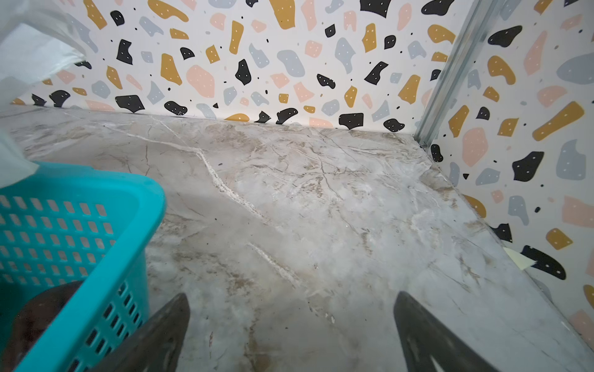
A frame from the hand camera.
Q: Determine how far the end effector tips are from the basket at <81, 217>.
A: That's about 0.15m.
